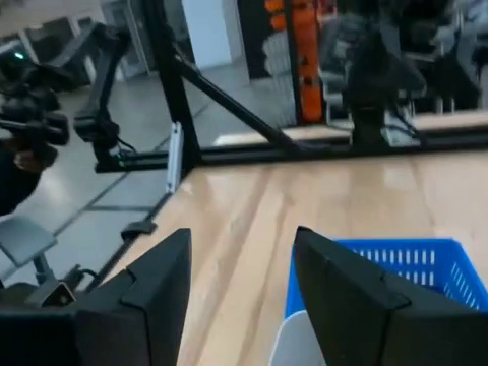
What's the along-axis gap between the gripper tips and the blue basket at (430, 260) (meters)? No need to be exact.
0.17 m

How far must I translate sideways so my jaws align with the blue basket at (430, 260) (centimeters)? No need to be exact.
right by 20 cm

